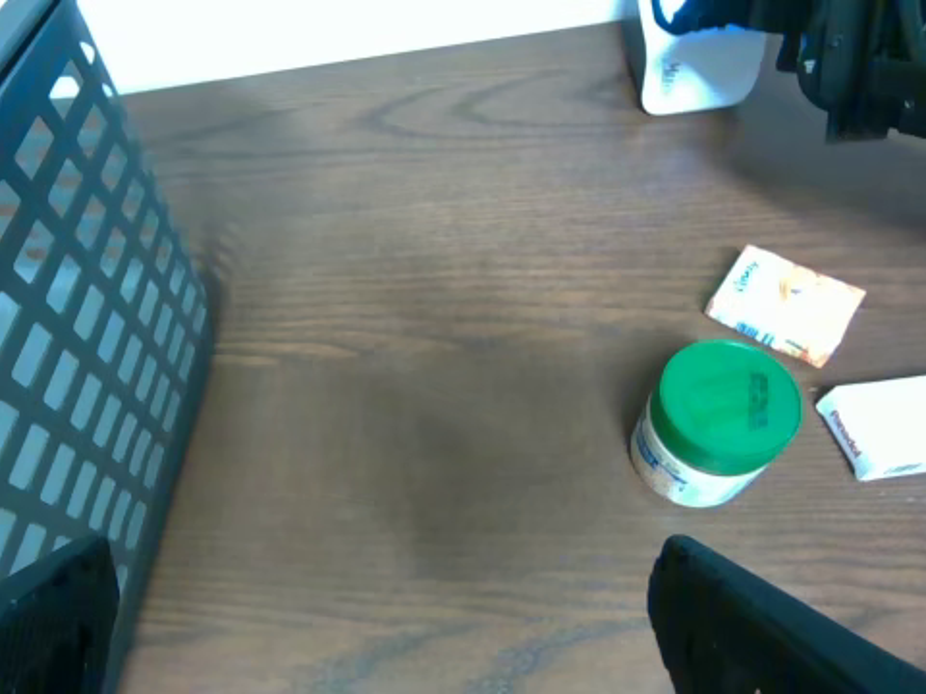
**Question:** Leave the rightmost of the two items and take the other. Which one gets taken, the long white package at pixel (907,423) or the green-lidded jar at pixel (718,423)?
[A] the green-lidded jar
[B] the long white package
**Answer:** [A]

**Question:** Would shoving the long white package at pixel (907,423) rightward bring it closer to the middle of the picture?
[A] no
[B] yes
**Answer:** [A]

